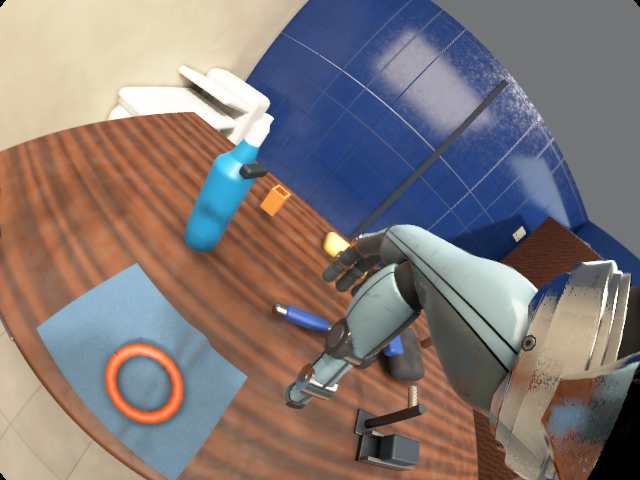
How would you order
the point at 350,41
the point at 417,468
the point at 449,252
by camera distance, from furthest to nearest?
the point at 350,41
the point at 417,468
the point at 449,252

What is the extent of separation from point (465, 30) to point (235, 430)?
2836 mm

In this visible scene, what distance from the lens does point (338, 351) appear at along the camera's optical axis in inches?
4.27

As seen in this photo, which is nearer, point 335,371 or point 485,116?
point 335,371

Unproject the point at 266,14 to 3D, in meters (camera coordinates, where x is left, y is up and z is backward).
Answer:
(0.453, 1.910, -1.339)

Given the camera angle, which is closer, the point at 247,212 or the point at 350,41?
the point at 247,212

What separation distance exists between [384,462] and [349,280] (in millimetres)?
356

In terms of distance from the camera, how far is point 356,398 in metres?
0.392

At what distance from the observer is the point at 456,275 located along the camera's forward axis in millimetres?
69

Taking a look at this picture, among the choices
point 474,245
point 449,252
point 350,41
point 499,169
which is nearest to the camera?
point 449,252

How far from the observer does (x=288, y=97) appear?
6.638 ft

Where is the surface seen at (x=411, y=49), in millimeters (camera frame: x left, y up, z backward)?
(-822, 1711, -1548)

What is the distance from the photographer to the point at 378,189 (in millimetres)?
2241

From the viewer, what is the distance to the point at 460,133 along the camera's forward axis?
5.828ft

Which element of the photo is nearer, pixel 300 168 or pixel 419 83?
pixel 419 83

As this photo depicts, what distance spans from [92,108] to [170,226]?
4.398 feet

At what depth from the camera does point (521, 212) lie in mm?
1905

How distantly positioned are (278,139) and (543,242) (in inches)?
110.53

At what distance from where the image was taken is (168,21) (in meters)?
0.765

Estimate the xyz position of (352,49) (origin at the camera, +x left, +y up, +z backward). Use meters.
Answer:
(-0.297, 1.740, -1.678)

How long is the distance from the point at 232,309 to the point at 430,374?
23.97 inches

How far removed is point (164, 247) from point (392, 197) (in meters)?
2.155

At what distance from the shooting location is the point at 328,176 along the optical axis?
7.558ft
